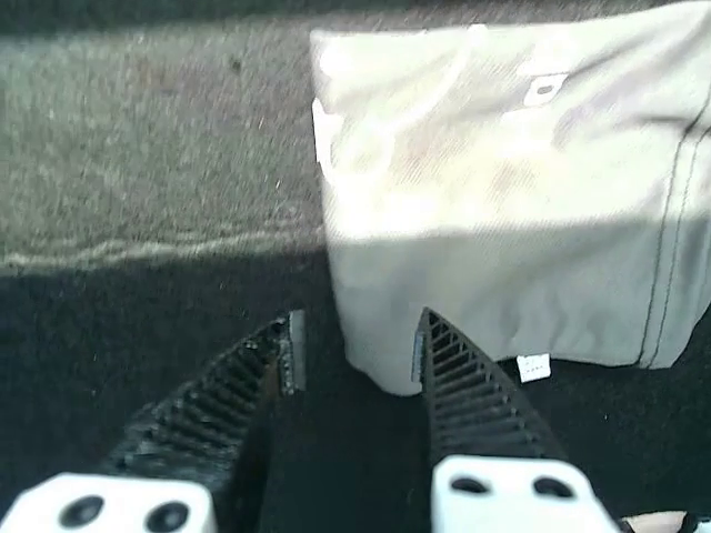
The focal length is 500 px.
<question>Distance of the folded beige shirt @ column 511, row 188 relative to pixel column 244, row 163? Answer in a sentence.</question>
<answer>The distance of pixel column 244, row 163 from the folded beige shirt @ column 511, row 188 is about 12 cm.</answer>
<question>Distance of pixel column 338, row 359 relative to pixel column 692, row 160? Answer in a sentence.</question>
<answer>The distance of pixel column 692, row 160 from pixel column 338, row 359 is about 19 cm.</answer>
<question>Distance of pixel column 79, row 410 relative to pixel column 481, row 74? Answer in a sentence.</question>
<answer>The distance of pixel column 481, row 74 from pixel column 79, row 410 is about 24 cm.</answer>
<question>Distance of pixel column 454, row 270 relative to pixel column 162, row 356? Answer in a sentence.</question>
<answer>The distance of pixel column 162, row 356 from pixel column 454, row 270 is about 15 cm.</answer>
